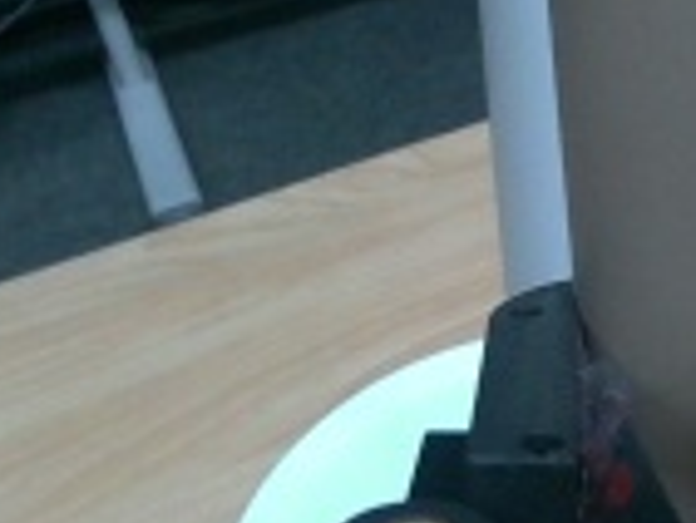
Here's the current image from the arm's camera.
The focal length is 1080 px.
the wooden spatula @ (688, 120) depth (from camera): 7.5cm
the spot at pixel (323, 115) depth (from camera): 167.2cm
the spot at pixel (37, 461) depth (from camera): 40.0cm
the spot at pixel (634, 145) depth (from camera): 7.8cm
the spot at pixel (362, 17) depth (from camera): 188.0cm
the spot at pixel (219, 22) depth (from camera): 193.7cm
